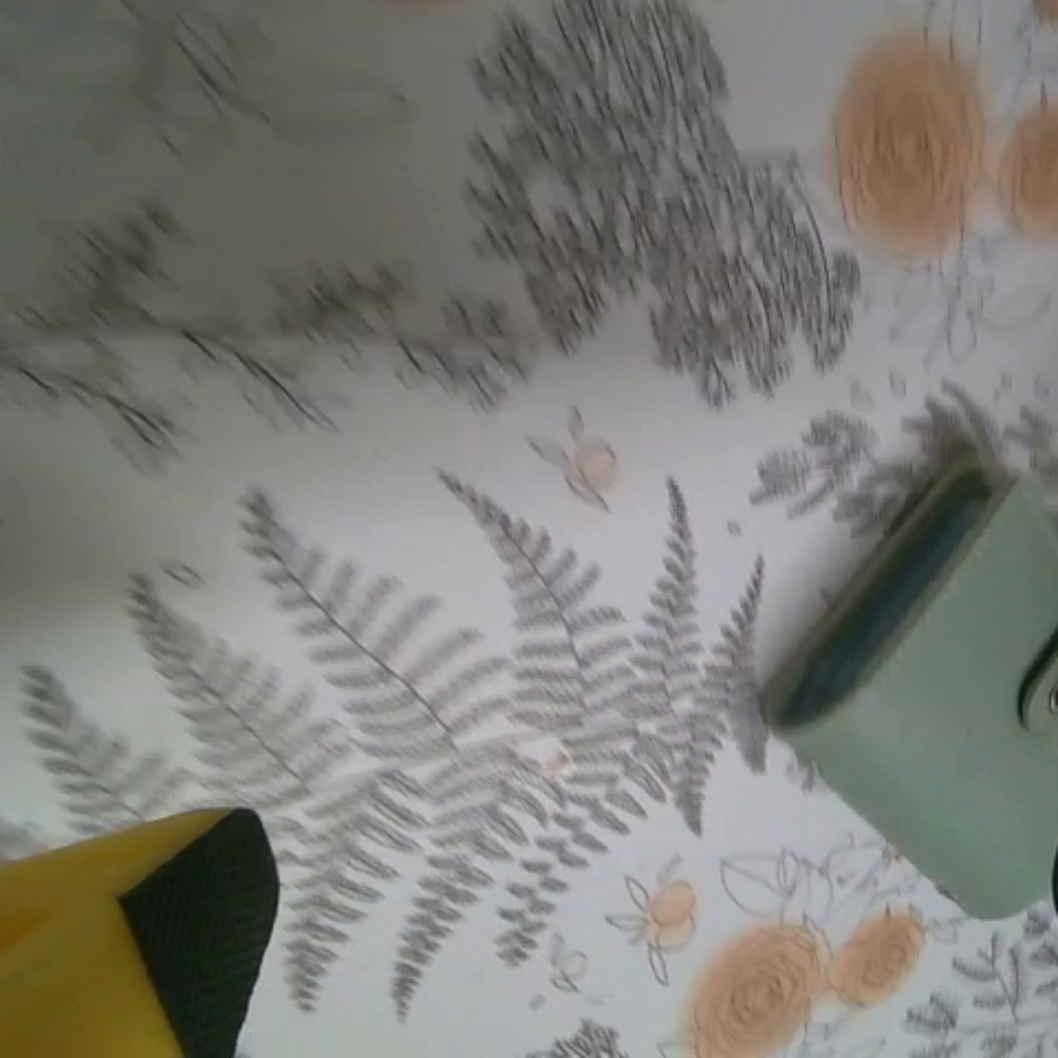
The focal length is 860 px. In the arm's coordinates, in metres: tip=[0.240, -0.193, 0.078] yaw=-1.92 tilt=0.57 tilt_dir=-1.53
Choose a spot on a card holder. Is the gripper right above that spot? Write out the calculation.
Card holder: pixel (953, 715)
Going straight down, the gripper lands at: (466, 652)
Offset right in the image ≈ 0.097 m
Offset up in the image ≈ -0.027 m
Image right, in the arm's axes = (cos(yaw), sin(yaw)) = (cos(-1.92), sin(-1.92)) = (-0.342, -0.940)
Image up, in the arm's axes = (-sin(yaw), cos(yaw)) = (0.940, -0.342)
Move = offset right * image right + offset up * image up = 0.097 * (-0.342, -0.940) + (-0.027) * (0.940, -0.342) = (-0.059, -0.082) m
Target = tip + move = (0.240, -0.193) + (-0.059, -0.082) = (0.181, -0.275) m
Length of the move = sqrt((-0.059)^2 + (-0.082)^2) = 0.101 m
Lined up (within 0.02 m)? 0.101 >= 0.02, so no
